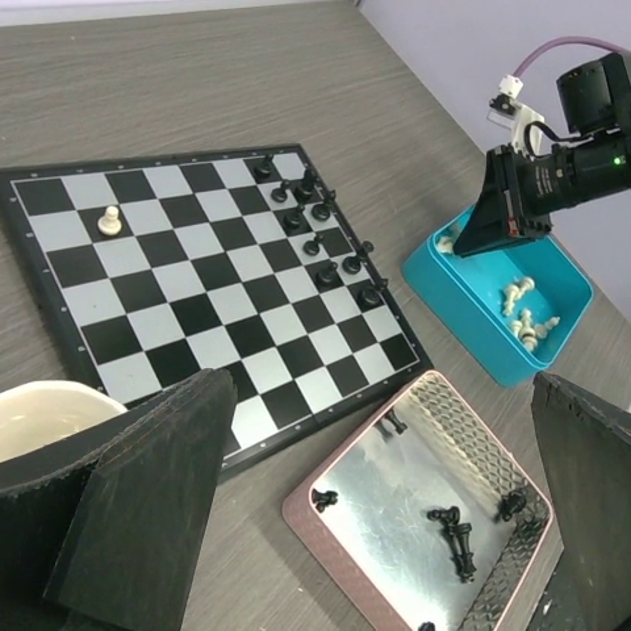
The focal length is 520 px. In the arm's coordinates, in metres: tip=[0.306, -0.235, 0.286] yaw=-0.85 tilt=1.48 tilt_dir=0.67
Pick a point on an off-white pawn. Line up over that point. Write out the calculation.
Off-white pawn: at (109, 224)
Spot straight below the gripper: (195, 541)
Error right in the image ≈ -0.112 m
Error up in the image ≈ 0.212 m
Image right, in the arm's axes = (cos(yaw), sin(yaw)) = (cos(-0.85), sin(-0.85)) = (0.660, -0.751)
Image up, in the arm's axes = (-sin(yaw), cos(yaw)) = (0.751, 0.660)
Move = error right * image right + error up * image up = -0.112 * (0.660, -0.751) + 0.212 * (0.751, 0.660) = (0.085, 0.224) m
New position = tip + move = (0.306, -0.235) + (0.085, 0.224) = (0.391, -0.011) m
Distance to move = sqrt(0.085^2 + 0.224^2) = 0.240 m
Lined up already (within 0.02 m)? 0.240 >= 0.02, so no
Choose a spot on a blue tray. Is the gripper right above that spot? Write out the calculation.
Blue tray: at (460, 288)
Spot straight below the gripper: (195, 541)
Error right in the image ≈ 0.202 m
Error up in the image ≈ 0.247 m
Image right, in the arm's axes = (cos(yaw), sin(yaw)) = (cos(-0.85), sin(-0.85)) = (0.660, -0.751)
Image up, in the arm's axes = (-sin(yaw), cos(yaw)) = (0.751, 0.660)
Move = error right * image right + error up * image up = 0.202 * (0.660, -0.751) + 0.247 * (0.751, 0.660) = (0.319, 0.011) m
New position = tip + move = (0.306, -0.235) + (0.319, 0.011) = (0.625, -0.224) m
Distance to move = sqrt(0.319^2 + 0.011^2) = 0.319 m
Lined up (within 0.02 m)? 0.319 >= 0.02, so no
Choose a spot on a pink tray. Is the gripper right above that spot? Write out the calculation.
Pink tray: at (375, 542)
Spot straight below the gripper: (195, 541)
Error right in the image ≈ 0.137 m
Error up in the image ≈ 0.010 m
Image right, in the arm's axes = (cos(yaw), sin(yaw)) = (cos(-0.85), sin(-0.85)) = (0.660, -0.751)
Image up, in the arm's axes = (-sin(yaw), cos(yaw)) = (0.751, 0.660)
Move = error right * image right + error up * image up = 0.137 * (0.660, -0.751) + 0.010 * (0.751, 0.660) = (0.098, -0.096) m
New position = tip + move = (0.306, -0.235) + (0.098, -0.096) = (0.404, -0.331) m
Distance to move = sqrt(0.098^2 + (-0.096)^2) = 0.137 m
Lined up (within 0.02 m)? 0.137 >= 0.02, so no
